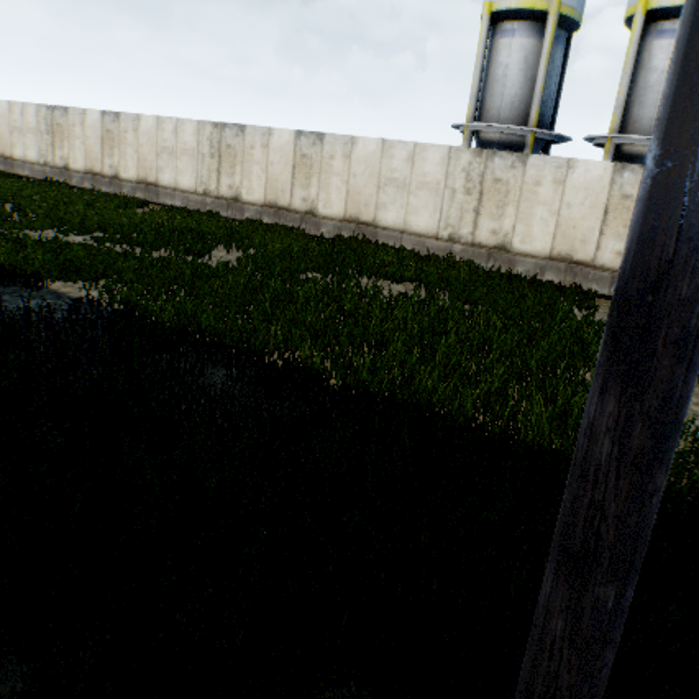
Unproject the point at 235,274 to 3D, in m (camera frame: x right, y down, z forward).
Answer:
(-2.43, -1.66, 11.46)

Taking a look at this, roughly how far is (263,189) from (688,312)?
67.2 feet

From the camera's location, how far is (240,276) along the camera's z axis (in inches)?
410

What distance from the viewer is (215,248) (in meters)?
15.2

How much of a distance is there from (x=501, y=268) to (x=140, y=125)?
17.1m

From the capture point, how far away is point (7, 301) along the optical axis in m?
8.67

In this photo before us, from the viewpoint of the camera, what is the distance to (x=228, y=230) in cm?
1659

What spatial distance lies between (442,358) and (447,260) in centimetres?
941

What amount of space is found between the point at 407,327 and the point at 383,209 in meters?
10.4

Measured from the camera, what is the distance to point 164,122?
22083 mm

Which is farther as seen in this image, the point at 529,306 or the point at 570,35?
the point at 570,35

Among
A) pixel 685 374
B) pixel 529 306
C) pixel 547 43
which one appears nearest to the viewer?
pixel 685 374

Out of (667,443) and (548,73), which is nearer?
(667,443)

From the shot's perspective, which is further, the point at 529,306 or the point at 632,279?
the point at 529,306

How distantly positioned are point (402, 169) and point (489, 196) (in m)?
3.13

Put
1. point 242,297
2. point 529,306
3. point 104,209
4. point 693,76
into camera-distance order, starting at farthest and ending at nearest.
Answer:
1. point 104,209
2. point 529,306
3. point 242,297
4. point 693,76

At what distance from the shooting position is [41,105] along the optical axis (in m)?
26.1

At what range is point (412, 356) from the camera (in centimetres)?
725

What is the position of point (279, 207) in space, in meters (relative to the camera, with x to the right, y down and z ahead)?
(-2.62, -5.50, 19.94)

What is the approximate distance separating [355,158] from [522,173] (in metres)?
5.86

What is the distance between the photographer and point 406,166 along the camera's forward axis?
16.9m

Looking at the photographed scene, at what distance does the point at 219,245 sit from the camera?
51.8ft

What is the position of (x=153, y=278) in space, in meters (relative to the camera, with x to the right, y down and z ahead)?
(-3.67, -1.40, 10.14)
